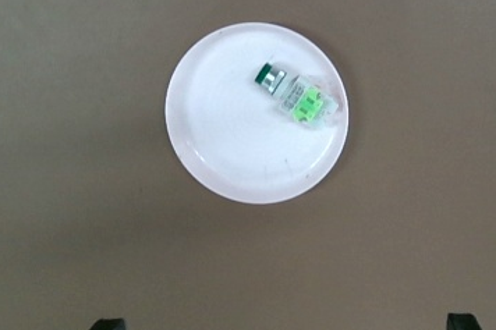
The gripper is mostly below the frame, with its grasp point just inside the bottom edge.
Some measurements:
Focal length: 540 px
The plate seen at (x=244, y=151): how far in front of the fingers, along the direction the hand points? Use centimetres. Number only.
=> 40.5
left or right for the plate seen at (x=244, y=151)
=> left
